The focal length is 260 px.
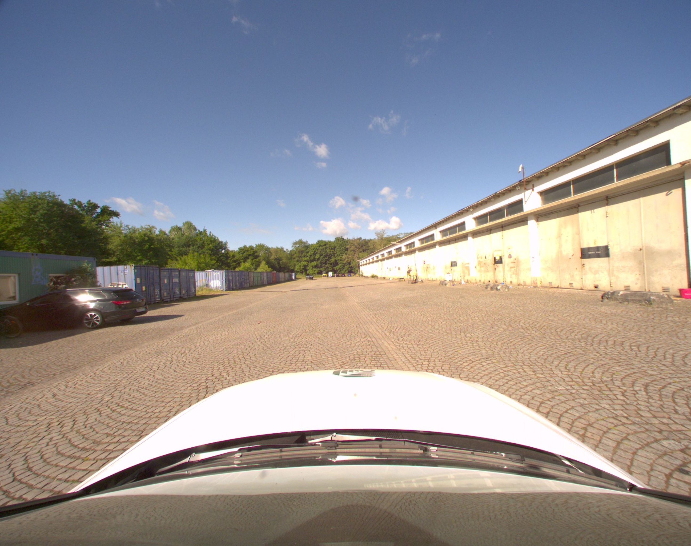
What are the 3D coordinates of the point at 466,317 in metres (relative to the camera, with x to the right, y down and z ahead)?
(3.29, 1.29, 7.32)

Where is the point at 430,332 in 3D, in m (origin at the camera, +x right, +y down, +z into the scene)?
(1.86, 1.41, 6.02)

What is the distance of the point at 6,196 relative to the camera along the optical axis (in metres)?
31.1

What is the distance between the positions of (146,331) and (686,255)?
16832mm

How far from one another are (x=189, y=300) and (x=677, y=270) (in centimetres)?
2561

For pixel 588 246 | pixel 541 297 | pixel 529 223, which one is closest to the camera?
pixel 541 297

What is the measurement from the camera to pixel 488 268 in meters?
17.6

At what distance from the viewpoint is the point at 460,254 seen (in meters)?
21.4

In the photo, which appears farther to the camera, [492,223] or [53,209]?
[53,209]

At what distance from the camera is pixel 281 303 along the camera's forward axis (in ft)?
47.3

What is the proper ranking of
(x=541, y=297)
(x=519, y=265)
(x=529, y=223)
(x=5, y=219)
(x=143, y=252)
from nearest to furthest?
1. (x=541, y=297)
2. (x=529, y=223)
3. (x=519, y=265)
4. (x=5, y=219)
5. (x=143, y=252)

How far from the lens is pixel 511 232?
1524 centimetres

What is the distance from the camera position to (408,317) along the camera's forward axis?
819cm

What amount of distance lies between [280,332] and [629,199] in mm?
12682

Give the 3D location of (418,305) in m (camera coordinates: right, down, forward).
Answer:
(2.76, 1.35, 10.40)

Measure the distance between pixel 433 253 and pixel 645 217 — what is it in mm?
18072

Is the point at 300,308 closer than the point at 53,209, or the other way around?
the point at 300,308

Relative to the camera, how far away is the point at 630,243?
9.25 metres

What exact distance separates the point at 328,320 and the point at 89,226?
4624 centimetres

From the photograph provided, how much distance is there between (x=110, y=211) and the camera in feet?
234

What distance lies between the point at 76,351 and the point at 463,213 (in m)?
21.7

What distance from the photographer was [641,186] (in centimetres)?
880
